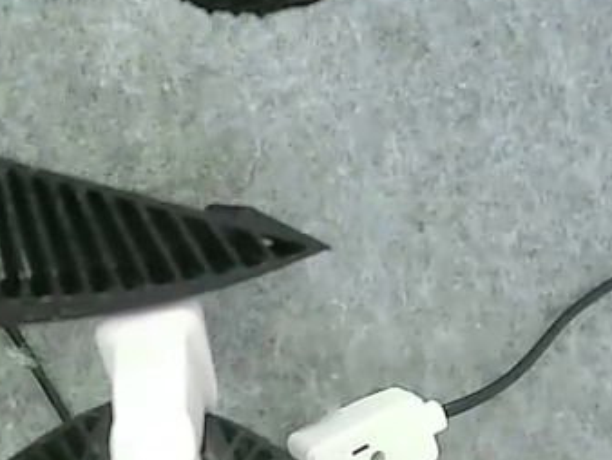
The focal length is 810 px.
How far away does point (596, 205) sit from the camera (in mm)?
372

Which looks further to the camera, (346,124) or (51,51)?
(346,124)

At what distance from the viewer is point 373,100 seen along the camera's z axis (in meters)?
0.329

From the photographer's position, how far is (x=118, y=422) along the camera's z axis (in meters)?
0.109

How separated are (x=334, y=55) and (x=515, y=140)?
3.48 inches

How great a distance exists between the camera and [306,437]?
0.298 metres

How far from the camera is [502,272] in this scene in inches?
13.70

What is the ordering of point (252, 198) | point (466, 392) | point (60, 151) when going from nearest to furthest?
point (60, 151)
point (252, 198)
point (466, 392)

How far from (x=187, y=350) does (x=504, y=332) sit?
0.252 meters

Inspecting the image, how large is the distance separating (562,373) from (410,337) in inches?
2.99

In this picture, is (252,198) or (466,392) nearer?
(252,198)

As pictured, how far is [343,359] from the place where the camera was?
31.3 centimetres

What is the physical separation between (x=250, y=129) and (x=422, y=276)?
3.58 inches

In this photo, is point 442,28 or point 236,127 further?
point 442,28

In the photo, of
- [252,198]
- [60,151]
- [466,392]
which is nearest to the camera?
[60,151]

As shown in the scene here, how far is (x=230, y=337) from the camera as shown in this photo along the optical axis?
0.294 meters

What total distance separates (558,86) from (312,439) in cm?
18.6

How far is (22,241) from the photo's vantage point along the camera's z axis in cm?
10.8

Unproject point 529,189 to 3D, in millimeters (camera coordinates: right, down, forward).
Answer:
(93, -17, 357)

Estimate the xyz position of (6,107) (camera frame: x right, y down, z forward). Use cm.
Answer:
(-10.0, -4.1, 26.8)

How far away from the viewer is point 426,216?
1.098ft

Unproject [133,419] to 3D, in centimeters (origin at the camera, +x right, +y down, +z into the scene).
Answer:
(-2.4, 2.6, 10.9)

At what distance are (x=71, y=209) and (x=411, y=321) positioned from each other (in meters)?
0.231
